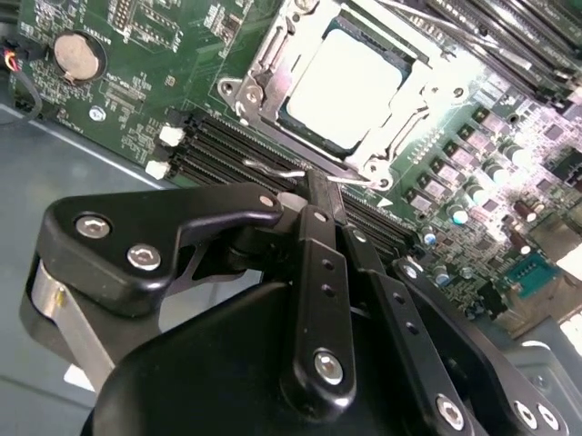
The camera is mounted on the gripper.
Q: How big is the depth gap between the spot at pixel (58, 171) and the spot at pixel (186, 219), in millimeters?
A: Estimated 79 mm.
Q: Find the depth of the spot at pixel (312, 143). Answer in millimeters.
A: About 180 mm.
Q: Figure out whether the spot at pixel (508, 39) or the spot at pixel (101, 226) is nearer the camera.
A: The spot at pixel (101, 226) is nearer.
